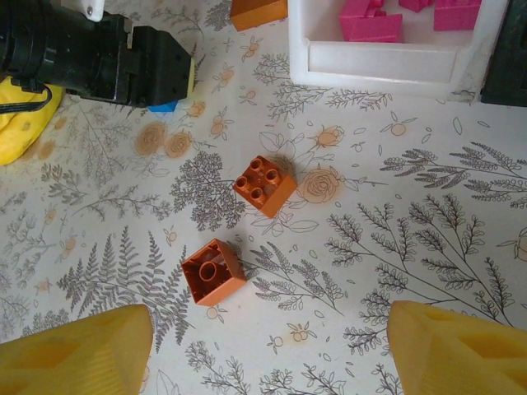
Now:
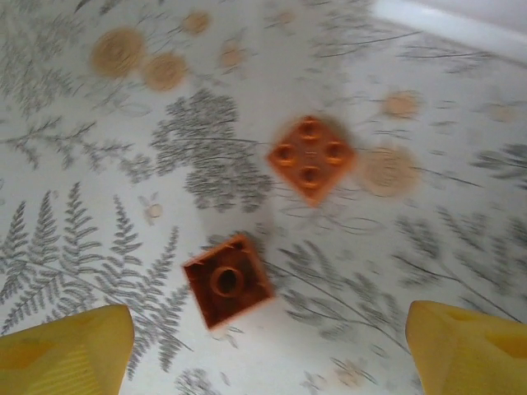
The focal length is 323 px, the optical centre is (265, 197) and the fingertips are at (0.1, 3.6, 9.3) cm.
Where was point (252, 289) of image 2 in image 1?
[222, 273]
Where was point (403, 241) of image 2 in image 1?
[333, 232]
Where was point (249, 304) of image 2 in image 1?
[221, 284]
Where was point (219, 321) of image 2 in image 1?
[203, 297]
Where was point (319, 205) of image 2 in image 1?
[274, 215]
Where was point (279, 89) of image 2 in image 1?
[248, 142]
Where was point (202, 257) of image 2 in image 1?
[192, 256]
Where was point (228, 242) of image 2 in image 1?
[208, 245]
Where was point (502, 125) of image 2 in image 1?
[399, 138]
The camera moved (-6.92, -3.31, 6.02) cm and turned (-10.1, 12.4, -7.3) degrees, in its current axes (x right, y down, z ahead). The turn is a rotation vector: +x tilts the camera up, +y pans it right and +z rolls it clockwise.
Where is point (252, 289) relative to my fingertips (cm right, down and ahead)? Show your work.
In image 1: (222, 273)
Lens distortion: small
Corrected for the turn = (222, 273) rotated by (10.1, -12.4, 7.3) degrees = (143, 206)
Disparity in x = 143 − 252 = -109 px
Pixels from centre = 143 − 265 = -122 px
Depth = (focal length × move right − pixels from centre × move ahead) ÷ disparity = (323 × (-6.92) − (-122) × 6.02) ÷ (-109) = (-2235.16 − (-734.44)) ÷ (-109) = -1500.72 ÷ (-109) = 13.8 cm
Right of the camera = (x − centre x) × depth ÷ focal length = (252 − 265) × 13.8 ÷ 323 = -0.6 cm
Down from the camera = (y − centre y) × depth ÷ focal length = (289 − 197) × 13.8 ÷ 323 = 3.9 cm
From the fingertips = (right, down, depth) − fingertips = (-0.6, 3.9, 13.8) − (0.1, 3.6, 9.3) = (-0.7, 0.3, 4.5) cm
Between the fingers? no
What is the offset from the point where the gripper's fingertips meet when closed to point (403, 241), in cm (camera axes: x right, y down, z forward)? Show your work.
In image 1: (333, 232)
Lens distortion: small
Corrected for the turn = (333, 232) rotated by (10.1, -12.4, 7.3) degrees = (261, 178)
Disparity in x = 261 − 403 = -142 px
Pixels from centre = 261 − 265 = -4 px
Depth = (focal length × move right − pixels from centre × move ahead) ÷ disparity = (323 × (-6.92) − (-4) × 6.02) ÷ (-142) = (-2235.16 − (-24.08)) ÷ (-142) = -2211.08 ÷ (-142) = 15.6 cm
Right of the camera = (x − centre x) × depth ÷ focal length = (403 − 265) × 15.6 ÷ 323 = 6.7 cm
Down from the camera = (y − centre y) × depth ÷ focal length = (241 − 197) × 15.6 ÷ 323 = 2.1 cm
From the fingertips = (right, down, depth) − fingertips = (6.7, 2.1, 15.6) − (0.1, 3.6, 9.3) = (6.6, -1.5, 6.3) cm
Between the fingers? no
